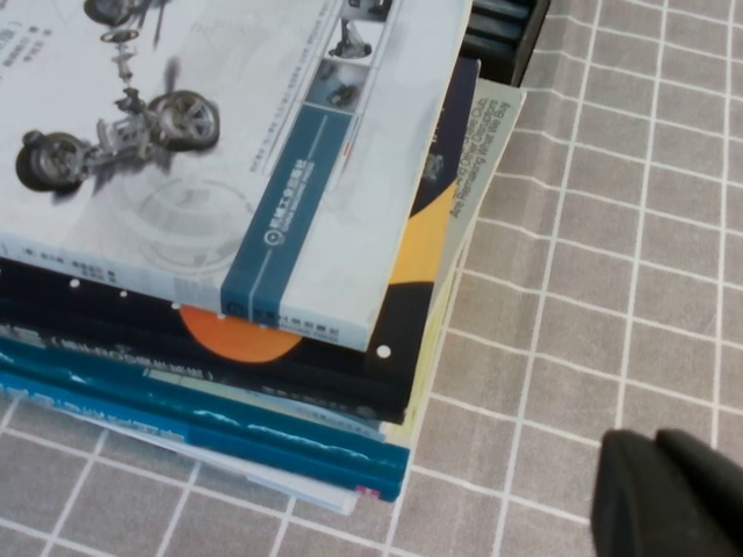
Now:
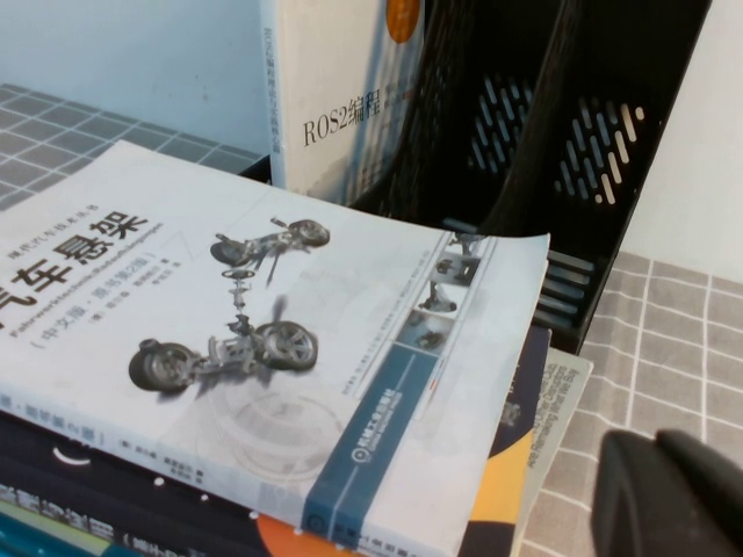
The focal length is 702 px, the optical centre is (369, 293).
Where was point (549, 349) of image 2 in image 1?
[478, 85]
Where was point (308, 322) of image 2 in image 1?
[206, 88]
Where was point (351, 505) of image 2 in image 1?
[266, 290]
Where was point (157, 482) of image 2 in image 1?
[72, 283]
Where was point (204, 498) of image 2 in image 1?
[124, 294]
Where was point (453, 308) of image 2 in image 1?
[367, 51]
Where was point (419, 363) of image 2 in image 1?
[332, 125]
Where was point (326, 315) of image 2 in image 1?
[226, 77]
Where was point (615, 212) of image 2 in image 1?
out of view
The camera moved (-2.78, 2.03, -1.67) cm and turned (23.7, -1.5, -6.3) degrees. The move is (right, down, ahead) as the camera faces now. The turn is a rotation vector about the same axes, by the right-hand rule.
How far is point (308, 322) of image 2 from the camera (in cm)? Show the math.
Match in image 1: (206, 88)
Lens distortion: small
Without the rotation = (206, 88) rotated by (-23.7, 1.5, 6.3) degrees = (238, 369)
Parallax in x = 238 - 308 = -70 px
Pixels from centre = 238 - 369 = -131 px
Depth = (focal length * move right - pixels from centre * move ahead) / parallax = (702 * (-2.78) - (-131) * (-1.67)) / (-70) = (-1951.56 - 218.77) / (-70) = -2170.33 / (-70) = 31.0 cm
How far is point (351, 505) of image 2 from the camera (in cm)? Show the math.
Match in image 1: (266, 290)
Lens distortion: small
Without the rotation = (266, 290) rotated by (-23.7, 1.5, 6.3) degrees = (261, 585)
Parallax in x = 261 - 351 = -90 px
Pixels from centre = 261 - 369 = -108 px
Depth = (focal length * move right - pixels from centre * move ahead) / parallax = (702 * (-2.78) - (-108) * (-1.67)) / (-90) = (-1951.56 - 180.36) / (-90) = -2131.92 / (-90) = 23.7 cm
